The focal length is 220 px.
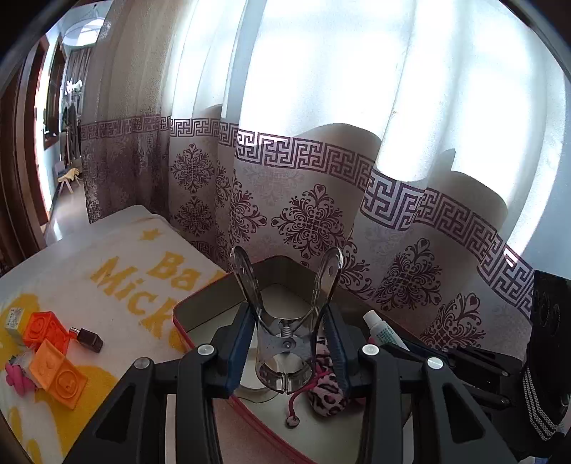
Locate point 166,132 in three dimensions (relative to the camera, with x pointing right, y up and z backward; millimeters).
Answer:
(-363, 349, -507)

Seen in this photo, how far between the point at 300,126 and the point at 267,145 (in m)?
0.055

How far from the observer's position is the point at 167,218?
64.2 cm

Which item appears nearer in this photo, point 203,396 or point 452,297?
point 203,396

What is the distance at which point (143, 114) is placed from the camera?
0.405m

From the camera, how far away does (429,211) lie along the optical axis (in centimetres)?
23.8

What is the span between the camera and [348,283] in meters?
0.260

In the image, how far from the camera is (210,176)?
1.813 feet

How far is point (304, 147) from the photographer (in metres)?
0.301

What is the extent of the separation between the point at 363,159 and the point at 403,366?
285 mm

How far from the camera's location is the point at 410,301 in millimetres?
319

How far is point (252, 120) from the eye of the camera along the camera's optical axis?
0.279 meters

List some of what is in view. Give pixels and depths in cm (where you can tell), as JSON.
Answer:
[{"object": "leopard-print pouch", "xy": [327, 389], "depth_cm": 17.4}, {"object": "patterned curtain", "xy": [311, 221], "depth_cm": 38.2}, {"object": "red-rimmed tin container", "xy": [186, 307], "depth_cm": 21.7}, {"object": "small dark bottle", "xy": [89, 339]}, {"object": "large shiny metal clip", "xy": [286, 357]}]

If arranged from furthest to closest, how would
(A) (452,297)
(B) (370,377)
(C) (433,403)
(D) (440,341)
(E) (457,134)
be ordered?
(A) (452,297)
(D) (440,341)
(E) (457,134)
(B) (370,377)
(C) (433,403)

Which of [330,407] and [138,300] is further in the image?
[138,300]

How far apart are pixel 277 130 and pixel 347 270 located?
0.215 m

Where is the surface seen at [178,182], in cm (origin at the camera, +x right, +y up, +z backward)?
(-30.9, 19.0, -54.1)

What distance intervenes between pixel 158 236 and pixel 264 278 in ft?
0.844
